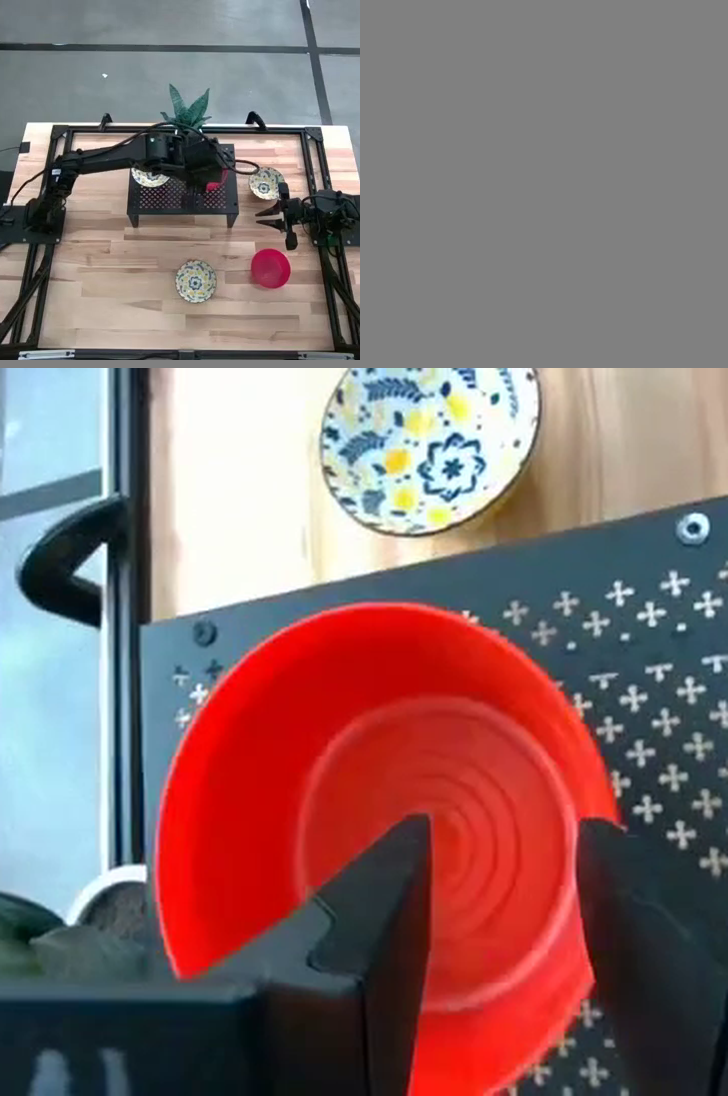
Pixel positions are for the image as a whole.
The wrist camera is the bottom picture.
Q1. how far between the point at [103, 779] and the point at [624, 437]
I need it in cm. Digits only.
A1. 37.7

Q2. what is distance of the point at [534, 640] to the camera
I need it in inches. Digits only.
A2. 7.8

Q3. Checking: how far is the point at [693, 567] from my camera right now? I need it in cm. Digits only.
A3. 17.9

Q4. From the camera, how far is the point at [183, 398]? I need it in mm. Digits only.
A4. 479

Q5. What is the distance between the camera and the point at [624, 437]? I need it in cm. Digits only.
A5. 34.2

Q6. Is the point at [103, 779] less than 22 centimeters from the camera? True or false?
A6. False

